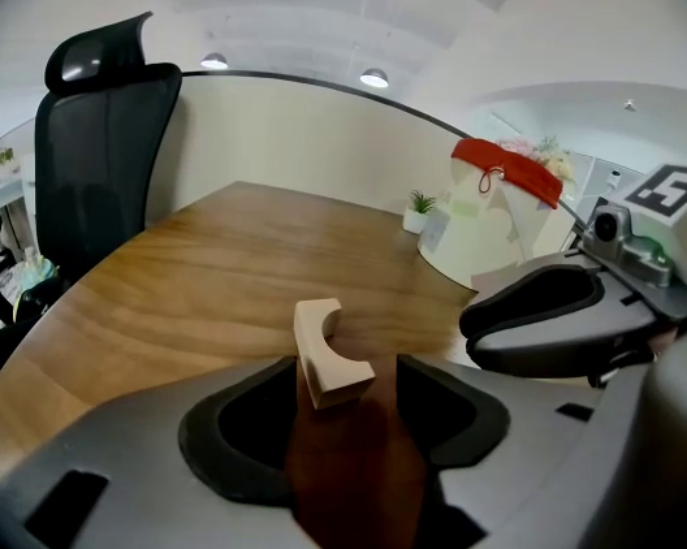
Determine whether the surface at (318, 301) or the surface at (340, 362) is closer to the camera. The surface at (340, 362).
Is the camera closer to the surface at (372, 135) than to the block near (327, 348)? No.
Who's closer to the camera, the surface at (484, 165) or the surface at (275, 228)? The surface at (484, 165).
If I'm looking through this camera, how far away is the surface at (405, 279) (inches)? 9.4 in.
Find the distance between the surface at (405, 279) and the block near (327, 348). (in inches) 6.1 in.
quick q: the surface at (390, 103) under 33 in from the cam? Yes.
